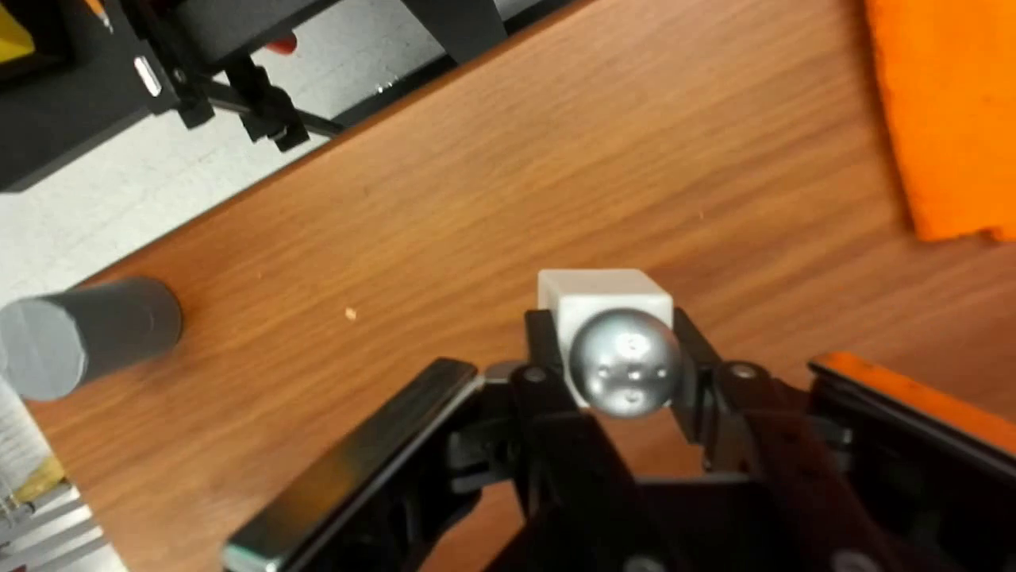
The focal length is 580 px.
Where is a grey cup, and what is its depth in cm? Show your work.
Position in the image: (119, 333)
Endpoints: (80, 288), (97, 378)
Span in pixels = √((97 - 80)² + (378 - 288)²) = 92 px
True span ≈ 3.9 cm
Distance from the camera = focal length × true span / span in pixels = 580 × 3.9 / 92 = 24.6 cm
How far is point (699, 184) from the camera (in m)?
0.257
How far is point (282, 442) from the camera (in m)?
0.296
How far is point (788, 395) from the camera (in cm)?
11.9
